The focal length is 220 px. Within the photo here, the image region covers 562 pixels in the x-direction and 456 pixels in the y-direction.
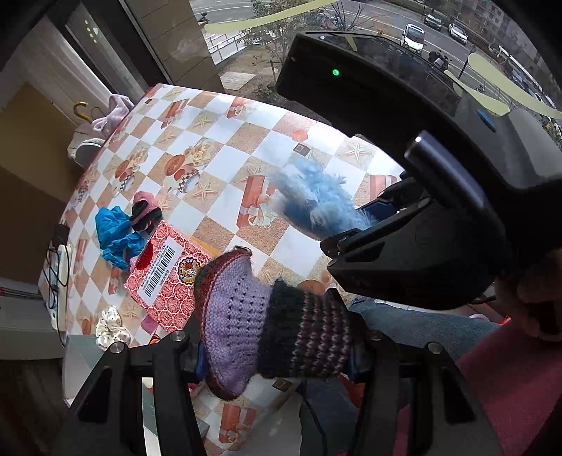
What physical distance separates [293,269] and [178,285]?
17.5 centimetres

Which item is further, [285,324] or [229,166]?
[229,166]

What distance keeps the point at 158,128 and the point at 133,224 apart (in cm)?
27.5

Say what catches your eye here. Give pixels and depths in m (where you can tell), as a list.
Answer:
- power strip [60,277]
- white dotted scrunchie [112,328]: 0.291 m

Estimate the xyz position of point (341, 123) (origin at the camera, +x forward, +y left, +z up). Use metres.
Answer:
(0.060, -0.021, 0.037)

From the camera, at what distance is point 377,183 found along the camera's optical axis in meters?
0.314

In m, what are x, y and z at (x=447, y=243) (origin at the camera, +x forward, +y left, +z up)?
(0.046, -0.048, -0.001)

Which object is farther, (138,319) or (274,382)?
(138,319)

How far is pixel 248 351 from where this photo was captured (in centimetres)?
7.9

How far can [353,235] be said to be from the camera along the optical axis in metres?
0.134

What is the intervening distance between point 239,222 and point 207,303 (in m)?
0.261

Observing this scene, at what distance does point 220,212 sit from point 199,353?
29.0 centimetres

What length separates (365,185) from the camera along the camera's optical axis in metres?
0.318

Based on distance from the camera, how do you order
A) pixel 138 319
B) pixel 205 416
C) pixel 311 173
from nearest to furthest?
pixel 311 173
pixel 205 416
pixel 138 319

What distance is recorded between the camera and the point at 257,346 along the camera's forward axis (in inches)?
3.11

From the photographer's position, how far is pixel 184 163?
0.379 m

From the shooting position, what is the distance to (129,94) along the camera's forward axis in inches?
24.43

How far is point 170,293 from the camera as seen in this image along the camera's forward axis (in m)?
0.160
